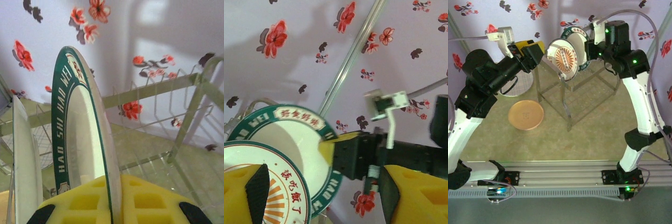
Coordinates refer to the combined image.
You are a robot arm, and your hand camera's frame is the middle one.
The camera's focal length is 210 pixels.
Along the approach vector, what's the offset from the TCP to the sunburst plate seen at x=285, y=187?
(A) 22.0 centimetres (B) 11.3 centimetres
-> (B)
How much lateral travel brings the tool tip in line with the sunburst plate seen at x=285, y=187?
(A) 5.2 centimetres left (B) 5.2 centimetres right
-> (A)
